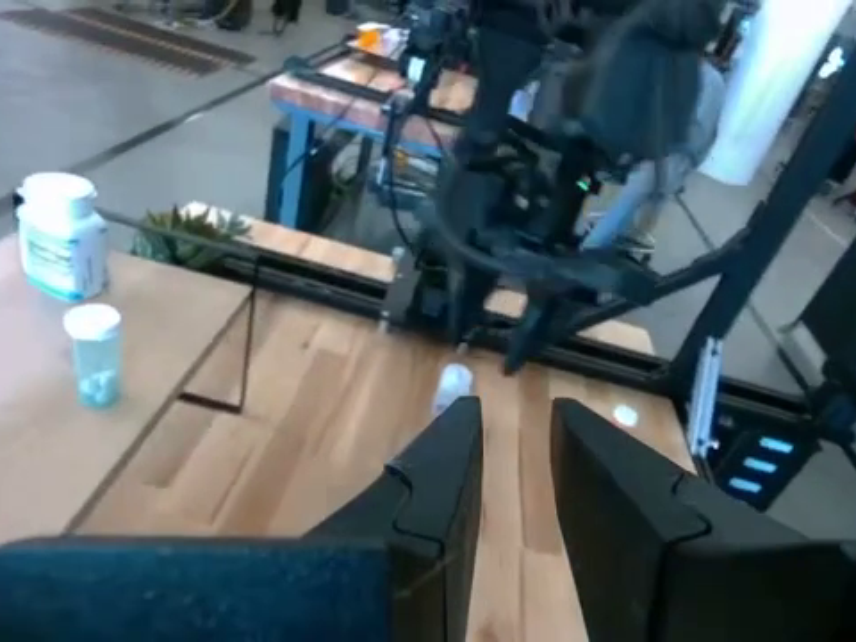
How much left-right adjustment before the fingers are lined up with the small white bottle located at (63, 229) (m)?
Left: 0.294 m.

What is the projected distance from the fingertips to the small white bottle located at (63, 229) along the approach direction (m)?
0.296 m.

